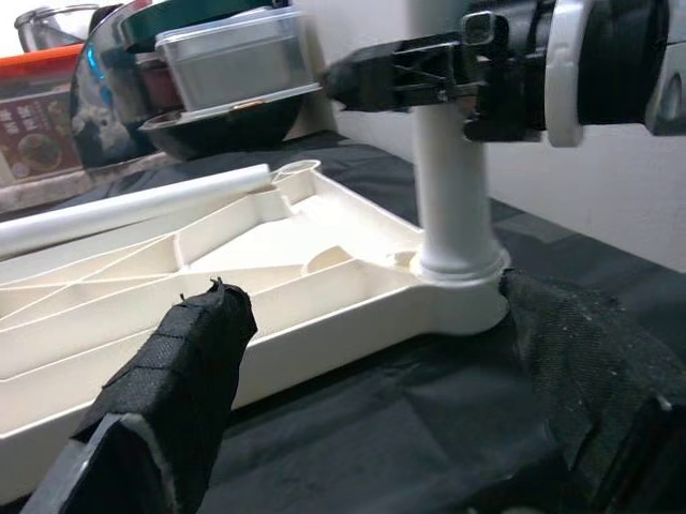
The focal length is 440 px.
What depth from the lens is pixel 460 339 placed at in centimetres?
24.8

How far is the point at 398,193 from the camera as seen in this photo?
1.577ft

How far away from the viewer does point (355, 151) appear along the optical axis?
68.8cm

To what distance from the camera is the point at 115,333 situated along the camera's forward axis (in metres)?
0.281

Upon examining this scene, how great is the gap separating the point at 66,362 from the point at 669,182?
0.383m

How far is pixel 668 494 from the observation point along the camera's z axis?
62 millimetres

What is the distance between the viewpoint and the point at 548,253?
1.052ft

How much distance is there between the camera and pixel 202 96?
2.592 ft

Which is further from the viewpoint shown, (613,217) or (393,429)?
(613,217)

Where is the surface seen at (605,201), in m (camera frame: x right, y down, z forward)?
(0.200, -0.042, 0.338)

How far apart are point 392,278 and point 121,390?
0.198m

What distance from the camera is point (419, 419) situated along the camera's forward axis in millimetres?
203

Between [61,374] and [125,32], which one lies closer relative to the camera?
[61,374]

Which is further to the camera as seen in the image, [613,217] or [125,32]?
[125,32]

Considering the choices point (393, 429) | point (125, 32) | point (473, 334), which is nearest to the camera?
point (393, 429)

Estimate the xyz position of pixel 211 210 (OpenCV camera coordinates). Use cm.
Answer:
(-14.5, -4.9, 46.9)

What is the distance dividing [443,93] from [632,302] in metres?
0.172

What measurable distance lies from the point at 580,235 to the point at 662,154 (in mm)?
75

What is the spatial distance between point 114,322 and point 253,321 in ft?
0.722

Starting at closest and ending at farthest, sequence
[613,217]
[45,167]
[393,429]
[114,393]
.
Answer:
[114,393] → [393,429] → [613,217] → [45,167]

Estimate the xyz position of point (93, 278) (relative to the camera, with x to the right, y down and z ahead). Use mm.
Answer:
(-191, 17, 328)

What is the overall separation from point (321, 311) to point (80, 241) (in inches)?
12.04

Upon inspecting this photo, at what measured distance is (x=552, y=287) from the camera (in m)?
0.086
